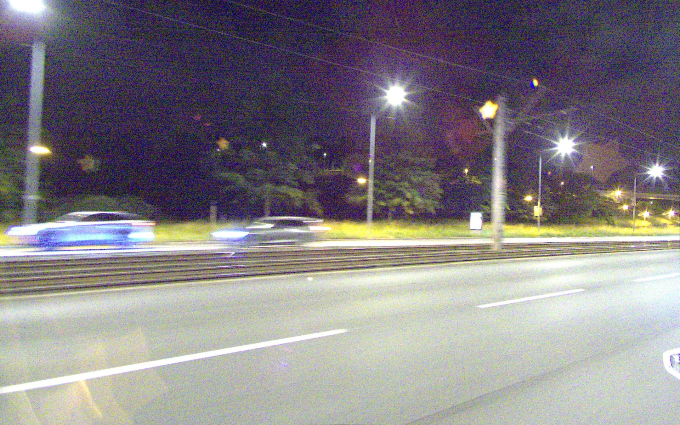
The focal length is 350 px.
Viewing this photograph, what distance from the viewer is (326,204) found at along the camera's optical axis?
79174 mm

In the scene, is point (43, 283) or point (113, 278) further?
point (113, 278)

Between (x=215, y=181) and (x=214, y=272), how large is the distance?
39.5 meters

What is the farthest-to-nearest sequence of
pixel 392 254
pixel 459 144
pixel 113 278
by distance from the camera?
pixel 459 144 > pixel 392 254 > pixel 113 278

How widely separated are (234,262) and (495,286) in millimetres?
6498

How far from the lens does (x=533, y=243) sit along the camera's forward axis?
20171mm

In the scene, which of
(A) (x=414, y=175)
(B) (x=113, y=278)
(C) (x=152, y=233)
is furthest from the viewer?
(A) (x=414, y=175)

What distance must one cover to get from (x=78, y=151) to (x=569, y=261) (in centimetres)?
6696

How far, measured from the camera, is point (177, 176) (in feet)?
133

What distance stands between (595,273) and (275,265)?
8.45m

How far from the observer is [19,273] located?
765 centimetres

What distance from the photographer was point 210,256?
1098 cm

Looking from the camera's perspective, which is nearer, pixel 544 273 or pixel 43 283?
pixel 43 283

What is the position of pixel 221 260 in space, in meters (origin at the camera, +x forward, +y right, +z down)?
(9.96, -3.47, 1.23)

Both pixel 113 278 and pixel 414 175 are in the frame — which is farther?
pixel 414 175

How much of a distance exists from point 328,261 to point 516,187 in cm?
5941

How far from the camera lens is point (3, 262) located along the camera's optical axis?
8458mm

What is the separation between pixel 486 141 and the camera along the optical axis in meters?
49.5

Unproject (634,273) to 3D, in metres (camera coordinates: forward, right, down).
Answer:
(9.32, 7.81, 1.49)

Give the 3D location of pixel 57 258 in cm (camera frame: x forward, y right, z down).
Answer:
(1022, -835, 121)

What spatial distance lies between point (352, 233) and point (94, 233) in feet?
58.7

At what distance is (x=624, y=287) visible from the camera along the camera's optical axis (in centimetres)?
740

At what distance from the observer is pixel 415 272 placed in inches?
328
